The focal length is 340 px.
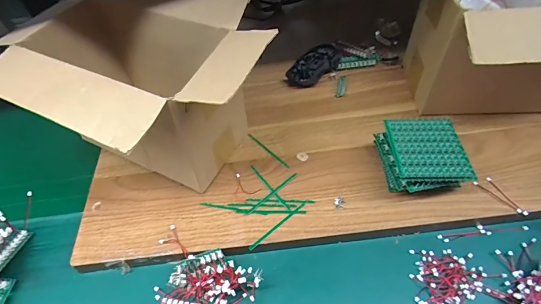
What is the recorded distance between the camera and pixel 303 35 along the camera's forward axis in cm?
71.9

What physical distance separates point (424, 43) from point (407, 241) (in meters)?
0.273

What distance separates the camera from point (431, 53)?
1.484 ft

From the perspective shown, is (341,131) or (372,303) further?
(341,131)

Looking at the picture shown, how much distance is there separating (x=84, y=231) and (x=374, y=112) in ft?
1.432

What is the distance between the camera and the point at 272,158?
475 mm

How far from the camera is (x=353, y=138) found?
49.2 centimetres

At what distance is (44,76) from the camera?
355 millimetres

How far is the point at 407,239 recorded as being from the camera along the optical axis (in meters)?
0.413

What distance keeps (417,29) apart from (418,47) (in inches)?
1.29

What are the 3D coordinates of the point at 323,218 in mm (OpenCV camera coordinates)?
(64, 82, 414)

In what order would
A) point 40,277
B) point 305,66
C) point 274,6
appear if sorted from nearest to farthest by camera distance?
point 40,277 → point 305,66 → point 274,6

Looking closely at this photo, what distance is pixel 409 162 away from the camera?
0.380 metres

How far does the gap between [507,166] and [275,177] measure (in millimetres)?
300

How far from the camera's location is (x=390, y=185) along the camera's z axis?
420 millimetres

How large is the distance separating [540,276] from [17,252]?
60.9cm

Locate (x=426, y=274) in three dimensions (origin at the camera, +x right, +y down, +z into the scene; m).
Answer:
(0.178, 0.139, 0.384)

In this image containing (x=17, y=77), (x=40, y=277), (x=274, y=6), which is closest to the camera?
(x=17, y=77)

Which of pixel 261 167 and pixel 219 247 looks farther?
pixel 261 167

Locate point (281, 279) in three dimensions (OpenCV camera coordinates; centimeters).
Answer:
(1.2, 14.9, 39.3)

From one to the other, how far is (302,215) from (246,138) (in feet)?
0.486

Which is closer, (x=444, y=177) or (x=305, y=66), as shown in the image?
(x=444, y=177)

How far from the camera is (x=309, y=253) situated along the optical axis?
0.406 metres
